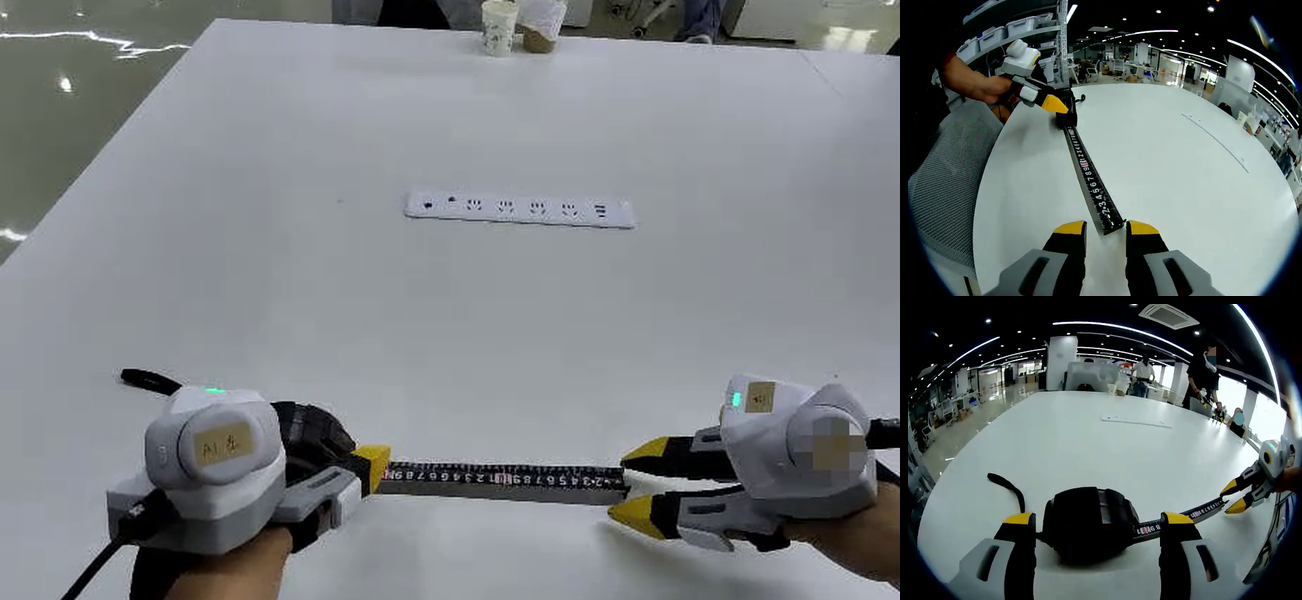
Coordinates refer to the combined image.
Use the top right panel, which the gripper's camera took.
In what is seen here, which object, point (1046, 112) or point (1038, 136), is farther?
point (1046, 112)

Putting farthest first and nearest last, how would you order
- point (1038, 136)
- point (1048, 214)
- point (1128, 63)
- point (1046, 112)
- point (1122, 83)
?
point (1128, 63)
point (1122, 83)
point (1046, 112)
point (1038, 136)
point (1048, 214)

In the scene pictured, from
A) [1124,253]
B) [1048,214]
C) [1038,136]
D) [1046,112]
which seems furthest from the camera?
[1046,112]

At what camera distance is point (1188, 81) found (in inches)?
157.93

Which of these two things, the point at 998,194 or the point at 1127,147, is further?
the point at 1127,147

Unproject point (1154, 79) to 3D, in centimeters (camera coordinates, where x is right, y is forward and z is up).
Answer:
(177.5, 396.1, 289.3)

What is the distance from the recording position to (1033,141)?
0.245 meters

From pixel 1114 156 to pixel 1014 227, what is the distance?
18.5 centimetres

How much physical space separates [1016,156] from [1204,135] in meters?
0.456

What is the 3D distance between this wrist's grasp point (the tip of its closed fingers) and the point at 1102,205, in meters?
0.017

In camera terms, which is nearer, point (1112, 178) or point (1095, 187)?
point (1095, 187)

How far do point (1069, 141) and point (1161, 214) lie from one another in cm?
19.8

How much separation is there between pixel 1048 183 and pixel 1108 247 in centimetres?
11.8

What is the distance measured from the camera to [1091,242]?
11.9 centimetres

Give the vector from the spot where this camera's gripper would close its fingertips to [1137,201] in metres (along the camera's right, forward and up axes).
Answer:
(0.036, 0.031, 0.006)

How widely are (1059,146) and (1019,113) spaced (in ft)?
1.011

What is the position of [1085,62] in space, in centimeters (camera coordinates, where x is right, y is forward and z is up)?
(-70.8, 342.0, 311.8)

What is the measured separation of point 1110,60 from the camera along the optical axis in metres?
4.223

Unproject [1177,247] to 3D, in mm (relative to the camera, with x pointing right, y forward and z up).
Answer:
(83, 108, -105)

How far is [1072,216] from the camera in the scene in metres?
0.140

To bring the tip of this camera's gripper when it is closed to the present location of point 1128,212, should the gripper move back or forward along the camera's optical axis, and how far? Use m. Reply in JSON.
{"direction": "forward", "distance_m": 0.020}

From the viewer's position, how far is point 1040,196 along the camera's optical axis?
156 millimetres

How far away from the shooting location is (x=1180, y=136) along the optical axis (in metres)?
0.269

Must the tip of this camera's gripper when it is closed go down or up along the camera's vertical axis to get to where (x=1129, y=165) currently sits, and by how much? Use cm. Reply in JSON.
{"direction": "up", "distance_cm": 5.0}

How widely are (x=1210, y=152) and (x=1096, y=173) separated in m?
0.260

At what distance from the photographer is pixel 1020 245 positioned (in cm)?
10.3

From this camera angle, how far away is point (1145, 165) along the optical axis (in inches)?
7.93
